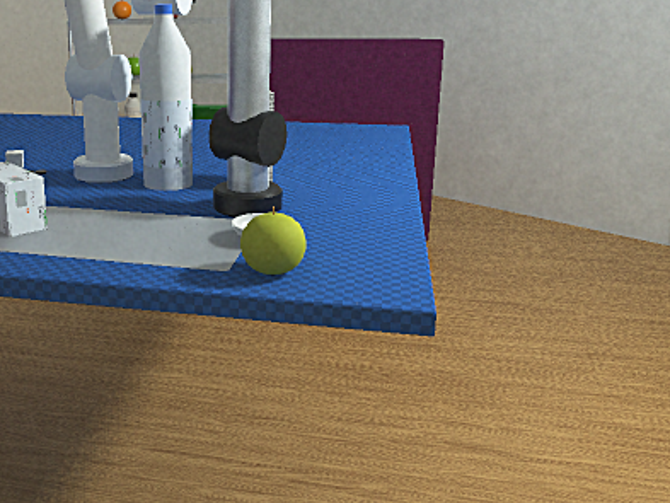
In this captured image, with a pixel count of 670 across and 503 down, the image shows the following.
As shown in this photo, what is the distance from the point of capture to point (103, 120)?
123.6 cm

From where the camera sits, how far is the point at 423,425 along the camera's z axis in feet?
6.66

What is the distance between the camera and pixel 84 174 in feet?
4.09

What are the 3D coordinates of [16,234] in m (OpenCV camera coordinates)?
(-0.450, -0.023, 0.972)

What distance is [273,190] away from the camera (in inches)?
44.19

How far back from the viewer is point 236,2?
101.2cm

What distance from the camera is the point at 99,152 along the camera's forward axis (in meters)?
1.25

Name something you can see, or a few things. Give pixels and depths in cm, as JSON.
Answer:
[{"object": "box", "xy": [9, 198], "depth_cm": 95.0}, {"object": "bottle", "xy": [166, 106], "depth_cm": 117.7}]

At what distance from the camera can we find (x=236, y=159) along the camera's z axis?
1089 mm

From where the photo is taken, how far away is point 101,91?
3.955 feet
